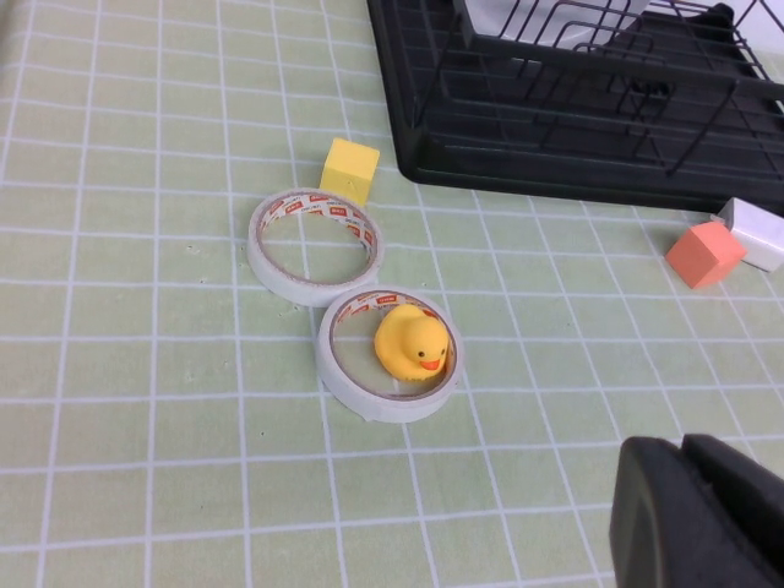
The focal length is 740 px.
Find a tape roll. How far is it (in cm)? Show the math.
Pixel: (361, 398)
Edges: (316, 354), (463, 354)
Span in pixels = 463 - 316 = 147 px
Actual span ≈ 9.5 cm
Depth = focal length · actual span / span in pixels = 740 · 9.5 / 147 = 47.8 cm
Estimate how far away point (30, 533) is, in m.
0.361
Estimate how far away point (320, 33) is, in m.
0.683
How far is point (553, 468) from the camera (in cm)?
45.8
